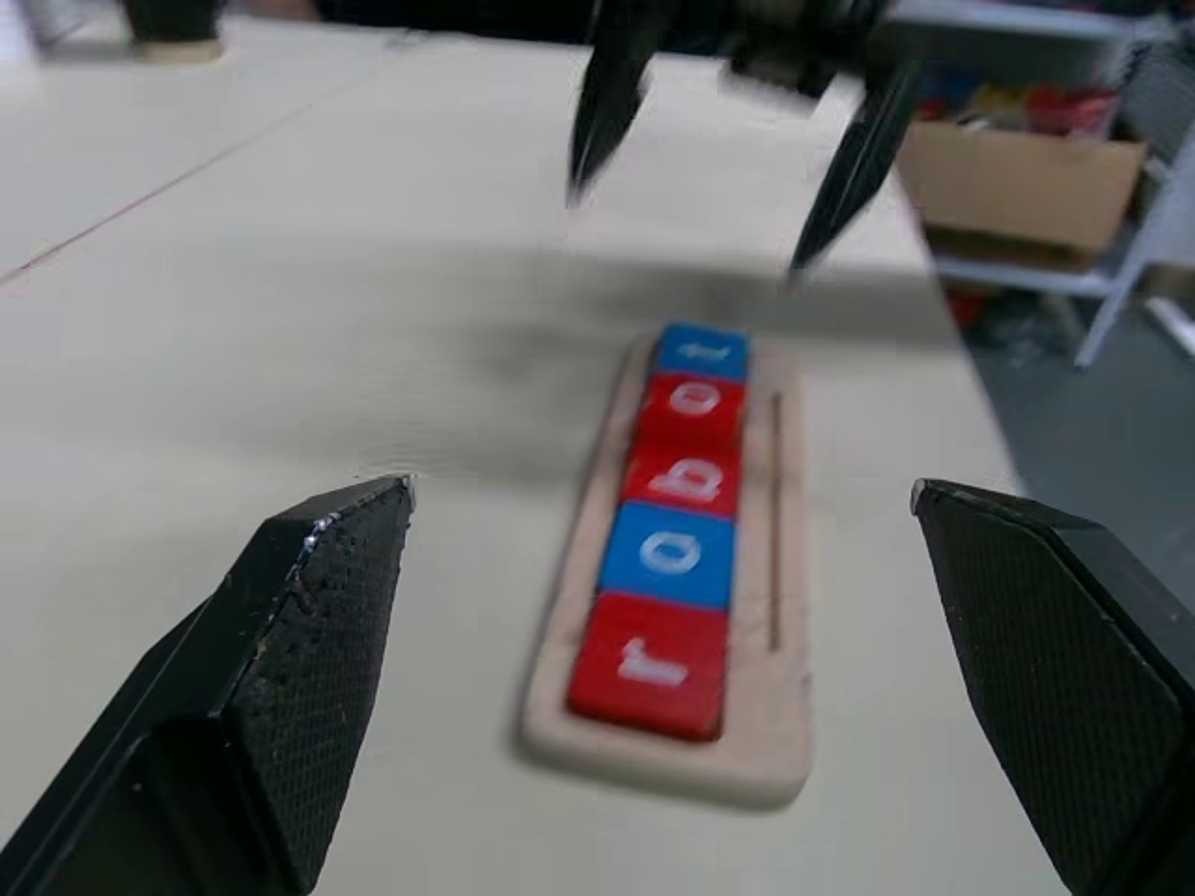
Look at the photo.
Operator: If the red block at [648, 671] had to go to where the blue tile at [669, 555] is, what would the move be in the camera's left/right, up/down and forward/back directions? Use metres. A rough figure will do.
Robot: Right: 0.01 meters, up: 0.02 meters, forward: 0.03 meters.
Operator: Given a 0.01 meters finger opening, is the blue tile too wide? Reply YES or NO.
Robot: YES.
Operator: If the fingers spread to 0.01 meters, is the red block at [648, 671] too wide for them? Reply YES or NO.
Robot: YES.
